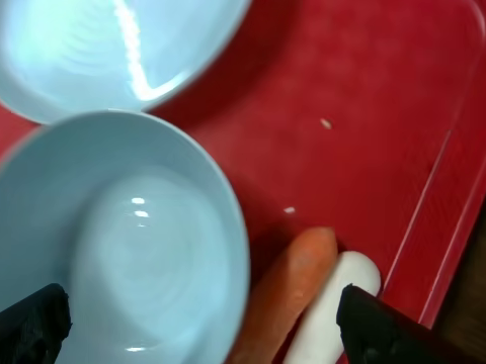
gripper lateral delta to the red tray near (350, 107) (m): right 0.072
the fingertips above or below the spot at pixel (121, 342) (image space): above
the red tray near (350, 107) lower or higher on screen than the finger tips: higher
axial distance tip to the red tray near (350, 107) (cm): 8.8
